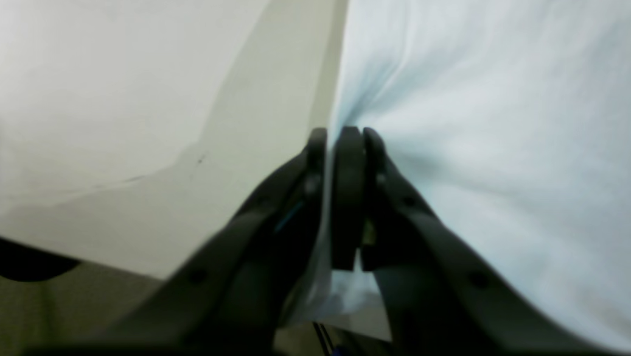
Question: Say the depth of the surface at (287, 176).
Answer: ~0.096 m.

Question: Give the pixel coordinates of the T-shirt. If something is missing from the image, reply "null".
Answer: (529, 127)

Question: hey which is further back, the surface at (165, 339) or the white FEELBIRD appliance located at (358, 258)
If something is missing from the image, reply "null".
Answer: null

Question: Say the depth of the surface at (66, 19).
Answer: ~0.138 m.

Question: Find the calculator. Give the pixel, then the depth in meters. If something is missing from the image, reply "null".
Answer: null

